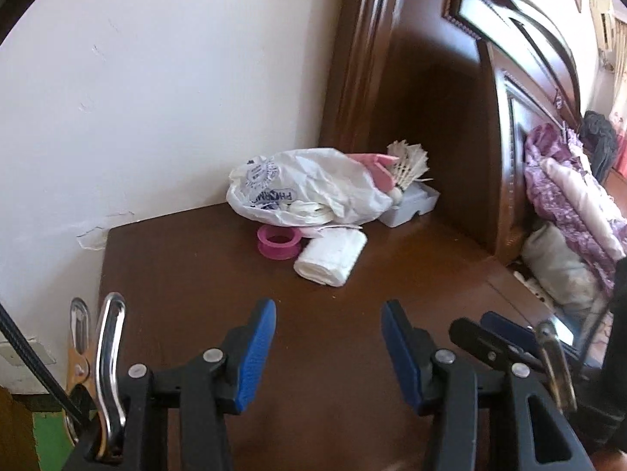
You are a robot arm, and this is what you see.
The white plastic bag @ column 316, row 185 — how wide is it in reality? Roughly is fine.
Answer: Maybe 77 mm.
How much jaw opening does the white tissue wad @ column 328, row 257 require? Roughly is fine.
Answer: Just about 48 mm.
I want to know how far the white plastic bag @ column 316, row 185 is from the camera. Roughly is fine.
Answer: 266 mm.
